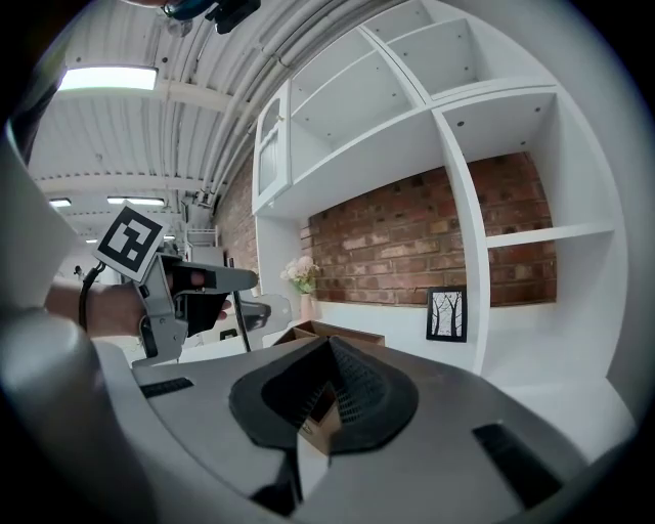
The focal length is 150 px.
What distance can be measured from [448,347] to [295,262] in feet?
2.01

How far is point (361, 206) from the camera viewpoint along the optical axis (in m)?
0.64

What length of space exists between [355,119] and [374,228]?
0.47 meters

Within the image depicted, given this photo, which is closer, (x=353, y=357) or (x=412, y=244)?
(x=353, y=357)

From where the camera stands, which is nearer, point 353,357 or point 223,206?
point 353,357

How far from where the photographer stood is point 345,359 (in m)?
0.09

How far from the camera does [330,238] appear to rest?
0.77 m

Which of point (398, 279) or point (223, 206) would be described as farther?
point (223, 206)

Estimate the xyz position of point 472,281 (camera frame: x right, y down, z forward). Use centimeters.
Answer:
(30.5, 4.5, 25.7)

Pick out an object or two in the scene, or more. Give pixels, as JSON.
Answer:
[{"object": "container", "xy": [337, 333]}]

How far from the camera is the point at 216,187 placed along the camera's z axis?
2.17 metres

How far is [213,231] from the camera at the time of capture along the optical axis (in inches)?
107.59

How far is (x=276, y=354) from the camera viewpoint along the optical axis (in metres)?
0.08

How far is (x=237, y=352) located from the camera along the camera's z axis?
417 mm

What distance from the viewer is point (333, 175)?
0.42 meters

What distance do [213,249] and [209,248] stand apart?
69mm

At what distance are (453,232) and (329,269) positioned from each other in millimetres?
562

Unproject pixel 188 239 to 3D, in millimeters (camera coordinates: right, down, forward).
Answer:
(-2817, -424, 2483)
